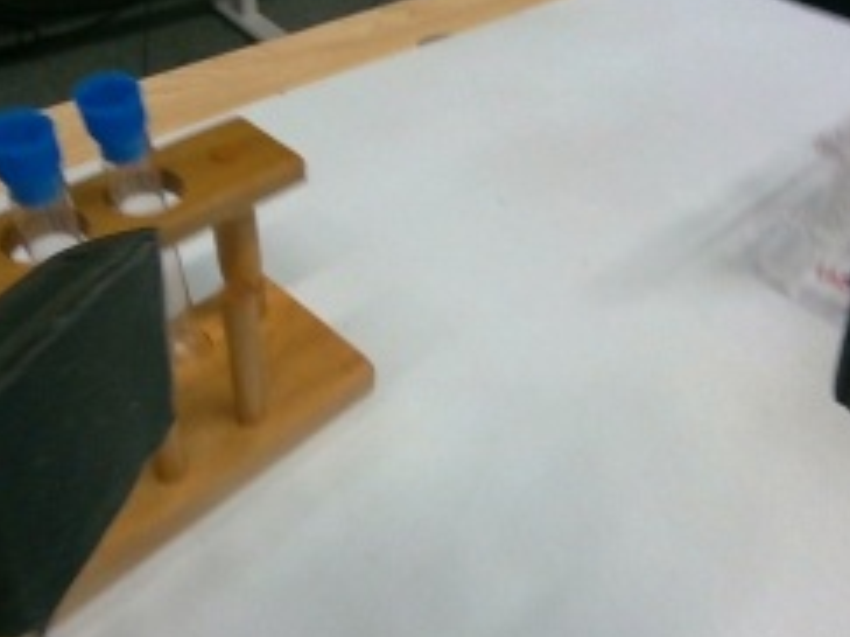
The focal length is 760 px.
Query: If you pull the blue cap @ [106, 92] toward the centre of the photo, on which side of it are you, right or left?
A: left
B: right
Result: B
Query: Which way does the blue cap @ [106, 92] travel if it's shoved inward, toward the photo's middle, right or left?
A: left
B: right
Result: B
